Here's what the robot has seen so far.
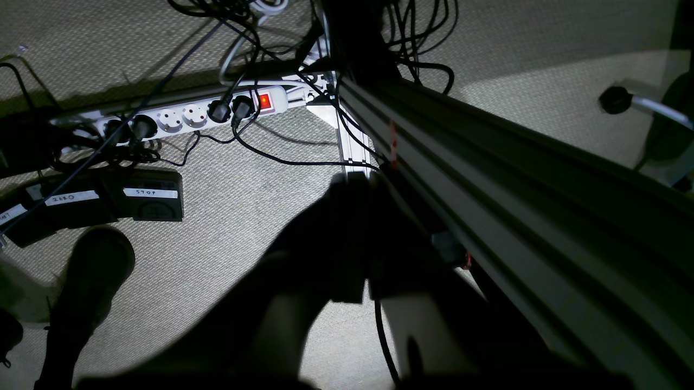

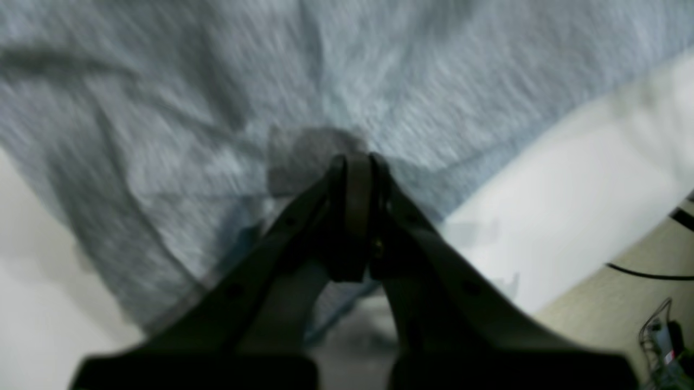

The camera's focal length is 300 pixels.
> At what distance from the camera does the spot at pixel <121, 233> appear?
About 0.118 meters.
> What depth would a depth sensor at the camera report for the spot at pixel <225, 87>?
0.107 meters from the camera.
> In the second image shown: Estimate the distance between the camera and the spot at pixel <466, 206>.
I'd say 0.131 meters.
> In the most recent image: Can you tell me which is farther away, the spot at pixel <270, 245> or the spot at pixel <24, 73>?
The spot at pixel <24, 73> is farther.
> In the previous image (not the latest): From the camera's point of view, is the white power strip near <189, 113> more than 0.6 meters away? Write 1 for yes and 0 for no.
0
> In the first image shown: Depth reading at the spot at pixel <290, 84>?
About 0.439 meters from the camera.
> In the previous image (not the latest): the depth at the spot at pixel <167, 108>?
The camera is 0.436 meters from the spot at pixel <167, 108>.
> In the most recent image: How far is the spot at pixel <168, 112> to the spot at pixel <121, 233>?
They're about 0.053 meters apart.
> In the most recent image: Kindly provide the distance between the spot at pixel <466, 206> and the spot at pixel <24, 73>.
Just about 0.174 meters.
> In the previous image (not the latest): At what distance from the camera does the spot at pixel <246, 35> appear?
Maybe 0.433 meters.
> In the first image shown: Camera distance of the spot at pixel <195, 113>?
Its depth is about 0.444 meters.
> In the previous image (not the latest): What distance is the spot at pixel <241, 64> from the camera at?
Somewhere near 0.453 meters.
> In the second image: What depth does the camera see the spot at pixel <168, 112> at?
The camera is 0.107 meters from the spot at pixel <168, 112>.
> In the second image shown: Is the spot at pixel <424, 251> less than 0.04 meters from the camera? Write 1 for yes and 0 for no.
0
